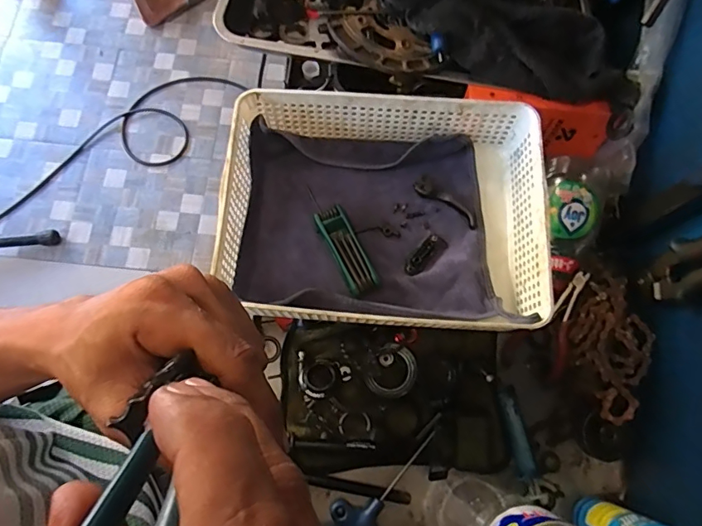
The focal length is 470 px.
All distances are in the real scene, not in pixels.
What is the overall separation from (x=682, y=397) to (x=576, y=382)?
9.8 cm

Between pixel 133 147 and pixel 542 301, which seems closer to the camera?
pixel 542 301

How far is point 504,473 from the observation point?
50.9 cm

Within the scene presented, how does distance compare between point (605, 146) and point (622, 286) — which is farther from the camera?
point (605, 146)

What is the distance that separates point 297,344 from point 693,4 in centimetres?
54.2

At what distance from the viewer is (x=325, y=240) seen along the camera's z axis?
1.748 feet

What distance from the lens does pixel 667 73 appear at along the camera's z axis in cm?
50.9

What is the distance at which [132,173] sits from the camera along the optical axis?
4.922ft

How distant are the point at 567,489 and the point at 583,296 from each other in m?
0.211

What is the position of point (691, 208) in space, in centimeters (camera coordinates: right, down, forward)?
(33.6, -5.4, 46.5)

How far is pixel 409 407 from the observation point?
0.518 m

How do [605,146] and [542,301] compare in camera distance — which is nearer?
[542,301]

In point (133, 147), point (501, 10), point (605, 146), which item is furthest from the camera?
point (133, 147)

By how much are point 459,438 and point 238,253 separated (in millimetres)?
314

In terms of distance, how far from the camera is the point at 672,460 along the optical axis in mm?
450

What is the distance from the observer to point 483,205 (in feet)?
1.824

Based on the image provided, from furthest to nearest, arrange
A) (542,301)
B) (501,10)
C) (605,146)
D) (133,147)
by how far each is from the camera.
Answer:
(133,147)
(605,146)
(501,10)
(542,301)

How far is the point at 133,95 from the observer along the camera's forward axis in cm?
158.4

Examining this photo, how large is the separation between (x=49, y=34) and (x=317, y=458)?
6.068 ft

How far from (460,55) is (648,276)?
1.017 ft

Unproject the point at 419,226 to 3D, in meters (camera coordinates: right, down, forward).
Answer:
(0.081, -0.043, 0.549)

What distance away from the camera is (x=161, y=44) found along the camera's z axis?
163.9 cm

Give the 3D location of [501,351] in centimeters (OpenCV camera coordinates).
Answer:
(17.3, 10.2, 53.6)
